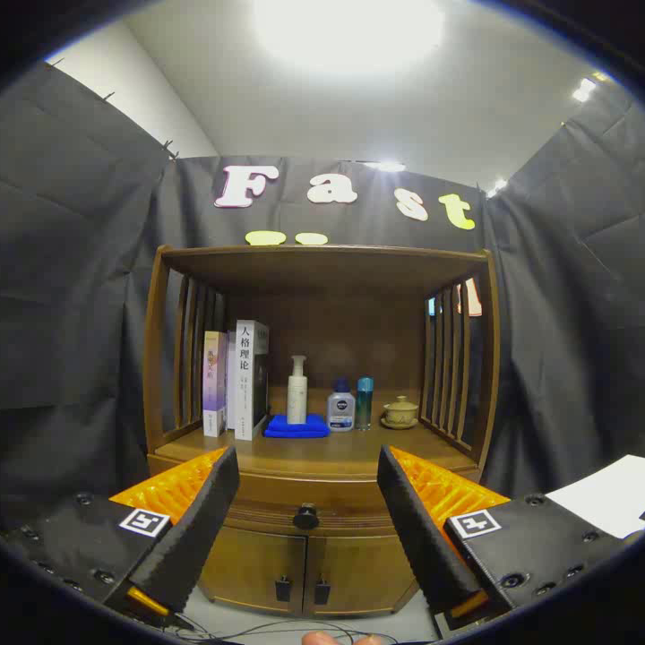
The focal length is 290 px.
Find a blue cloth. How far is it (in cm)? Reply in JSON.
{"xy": [311, 428], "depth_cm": 57.7}
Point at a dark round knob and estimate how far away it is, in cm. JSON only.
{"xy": [306, 520], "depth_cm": 34.9}
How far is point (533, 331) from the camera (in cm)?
99.0
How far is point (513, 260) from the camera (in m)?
1.218
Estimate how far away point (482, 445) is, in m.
0.379
